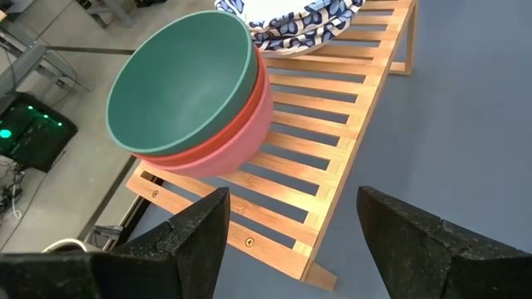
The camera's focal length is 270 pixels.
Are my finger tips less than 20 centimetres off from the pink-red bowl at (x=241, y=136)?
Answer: Yes
